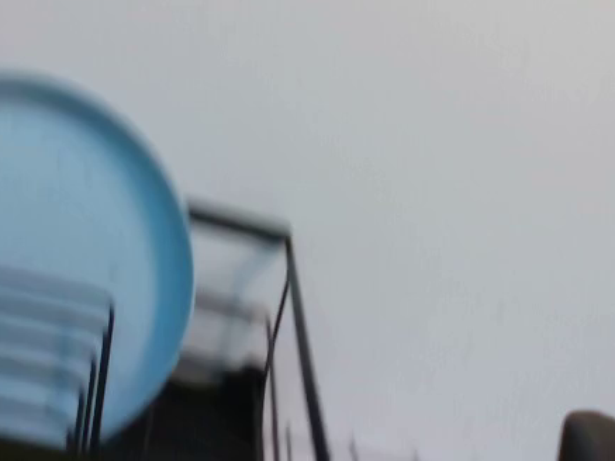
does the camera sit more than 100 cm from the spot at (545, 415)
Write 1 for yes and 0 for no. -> 0
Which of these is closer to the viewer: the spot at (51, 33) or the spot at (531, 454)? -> The spot at (51, 33), it seems.
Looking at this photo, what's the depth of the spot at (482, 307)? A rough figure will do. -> It's roughly 53 cm from the lens.
